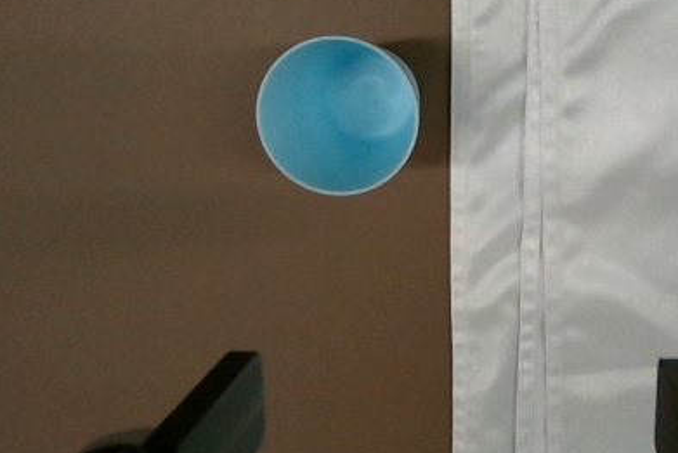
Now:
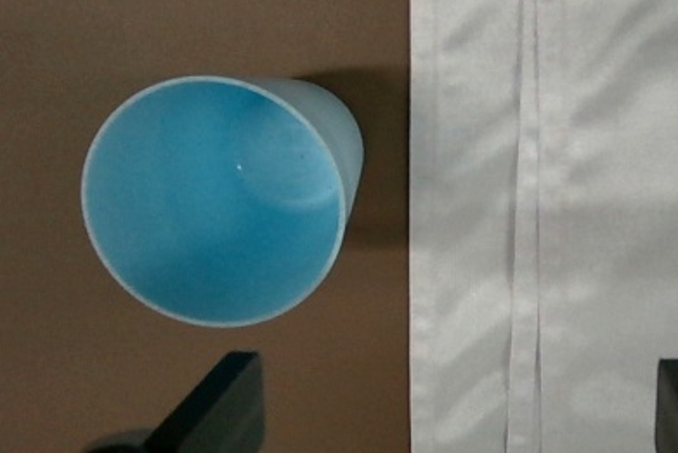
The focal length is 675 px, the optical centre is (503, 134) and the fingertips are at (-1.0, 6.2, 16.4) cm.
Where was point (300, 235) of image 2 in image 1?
[377, 152]
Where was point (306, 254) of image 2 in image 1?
[378, 164]
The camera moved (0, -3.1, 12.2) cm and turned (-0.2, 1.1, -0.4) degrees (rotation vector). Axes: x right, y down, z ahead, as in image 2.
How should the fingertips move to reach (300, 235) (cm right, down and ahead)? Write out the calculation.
Match in image 1: (377, 152)
Lens distortion: small
Corrected for the turn = (377, 152) rotated by (0.2, -1.1, 0.4) degrees = (363, 149)
Disparity in y = 149 − 235 = -86 px
Pixels from centre = 149 − 134 = 15 px
Depth = (focal length × move down − pixels from centre × move ahead) ÷ disparity = (675 × (-3.1) − 15 × 12.2) ÷ (-86) = (-2092.5 − 183) ÷ (-86) = -2275.5 ÷ (-86) = 26.5 cm
Right of the camera = (x − centre x) × depth ÷ focal length = (300 − 503) × 26.5 ÷ 675 = -8.0 cm
Down from the camera = (y − centre y) × depth ÷ focal length = (235 − 134) × 26.5 ÷ 675 = 4.0 cm
Offset = (right, down, depth) − fingertips = (-8.0, 4.0, 26.5) − (-1.0, 6.2, 16.4) = (-7.0, -2.2, 10.1) cm
Would the fingertips close on that exact spot? no
